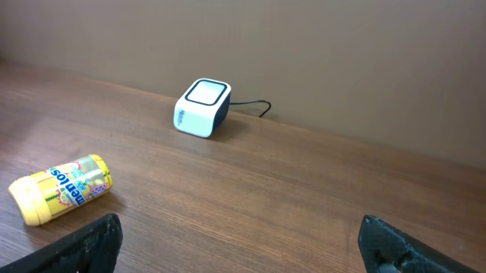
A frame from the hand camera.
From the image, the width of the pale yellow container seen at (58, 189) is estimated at 0.055 meters.
